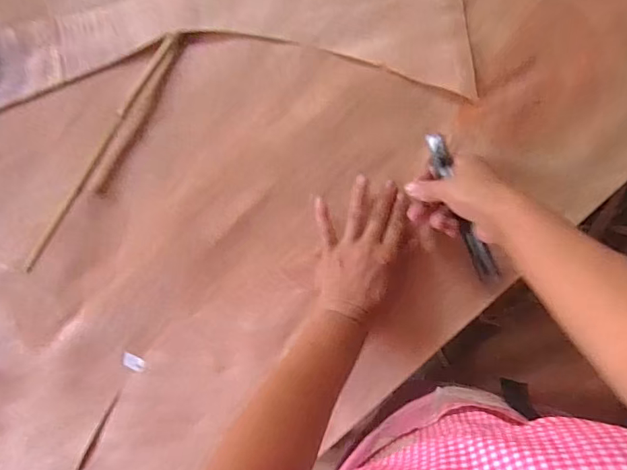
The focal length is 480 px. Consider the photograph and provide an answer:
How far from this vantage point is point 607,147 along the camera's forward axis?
1.594ft

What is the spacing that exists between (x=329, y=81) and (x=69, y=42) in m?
0.295

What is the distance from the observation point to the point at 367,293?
45.6 cm

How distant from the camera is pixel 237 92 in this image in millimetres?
550

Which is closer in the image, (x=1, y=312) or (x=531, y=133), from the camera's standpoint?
(x=531, y=133)

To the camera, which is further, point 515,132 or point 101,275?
point 101,275

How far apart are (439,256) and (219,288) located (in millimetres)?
234

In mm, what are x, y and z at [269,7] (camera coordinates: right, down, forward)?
(-41, -238, 556)

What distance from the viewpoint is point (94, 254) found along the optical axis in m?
0.554

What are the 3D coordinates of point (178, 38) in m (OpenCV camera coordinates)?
(-0.139, -0.205, 0.570)

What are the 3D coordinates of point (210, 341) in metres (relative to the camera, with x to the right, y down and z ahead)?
(-0.105, 0.115, 0.518)

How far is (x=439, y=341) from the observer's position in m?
0.495

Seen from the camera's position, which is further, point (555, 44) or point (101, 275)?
point (101, 275)

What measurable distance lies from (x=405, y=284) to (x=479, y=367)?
82.8 cm

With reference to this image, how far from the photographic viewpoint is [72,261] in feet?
1.822

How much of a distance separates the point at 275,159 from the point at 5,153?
0.308 meters

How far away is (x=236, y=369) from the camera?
20.16 inches

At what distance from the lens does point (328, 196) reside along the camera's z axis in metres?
0.521

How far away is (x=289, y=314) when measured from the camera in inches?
20.43

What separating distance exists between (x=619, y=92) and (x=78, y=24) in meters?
0.590

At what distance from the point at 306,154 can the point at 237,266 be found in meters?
0.139
